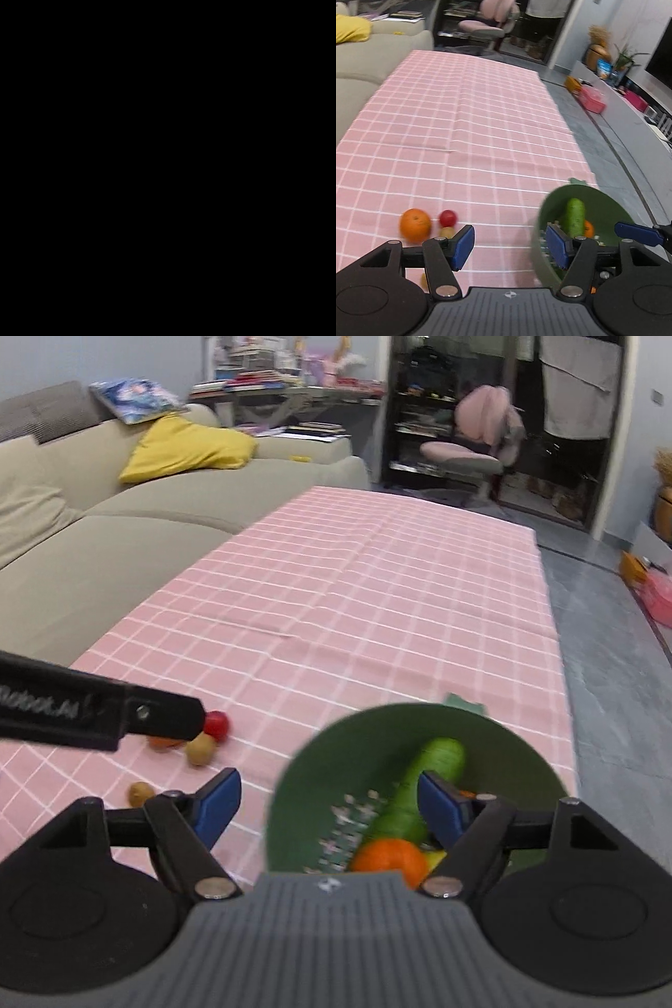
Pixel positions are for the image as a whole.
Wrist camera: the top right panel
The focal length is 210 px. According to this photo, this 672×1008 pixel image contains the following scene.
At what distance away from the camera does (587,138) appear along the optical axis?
1509mm

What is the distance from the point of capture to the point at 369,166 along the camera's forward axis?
32.3 cm

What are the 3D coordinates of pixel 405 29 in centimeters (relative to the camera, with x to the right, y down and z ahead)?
(-63.1, -89.0, 103.3)

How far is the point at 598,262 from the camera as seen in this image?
85 millimetres

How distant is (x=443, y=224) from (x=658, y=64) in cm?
209.4

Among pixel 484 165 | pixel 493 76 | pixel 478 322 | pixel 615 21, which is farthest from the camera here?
pixel 615 21

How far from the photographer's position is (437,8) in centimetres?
192.9

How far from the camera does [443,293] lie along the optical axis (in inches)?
2.28

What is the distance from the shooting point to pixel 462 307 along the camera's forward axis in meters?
0.051

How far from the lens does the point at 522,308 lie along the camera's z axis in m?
0.051

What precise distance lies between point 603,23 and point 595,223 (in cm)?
300.9

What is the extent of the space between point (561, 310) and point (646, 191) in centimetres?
156.9

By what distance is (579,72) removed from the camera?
93.94 inches

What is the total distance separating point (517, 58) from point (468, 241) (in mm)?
3075

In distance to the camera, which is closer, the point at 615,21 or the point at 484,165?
the point at 484,165

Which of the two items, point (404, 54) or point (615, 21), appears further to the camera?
point (615, 21)

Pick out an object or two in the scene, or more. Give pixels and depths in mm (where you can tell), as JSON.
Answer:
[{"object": "cucumber", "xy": [576, 216], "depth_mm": 292}, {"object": "small orange", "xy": [589, 229]}, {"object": "green bowl", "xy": [543, 216]}, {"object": "small red fruit", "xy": [448, 217], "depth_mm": 278}, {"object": "brown kiwi", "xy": [448, 232], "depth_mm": 265}, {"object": "pink checked tablecloth", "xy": [463, 125], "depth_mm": 474}]

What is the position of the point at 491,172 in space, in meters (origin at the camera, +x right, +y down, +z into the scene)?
(-0.024, 0.008, 0.397)
